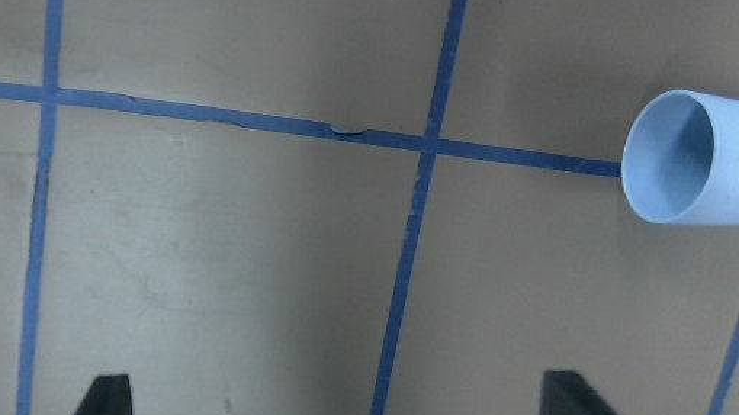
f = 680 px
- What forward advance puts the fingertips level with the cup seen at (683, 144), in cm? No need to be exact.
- 28 centimetres.
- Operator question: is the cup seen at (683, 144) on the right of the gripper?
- Yes.
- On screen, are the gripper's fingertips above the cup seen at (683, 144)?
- No.
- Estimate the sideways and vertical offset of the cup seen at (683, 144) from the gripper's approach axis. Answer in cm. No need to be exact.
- 23 centimetres to the right, 3 centimetres up.
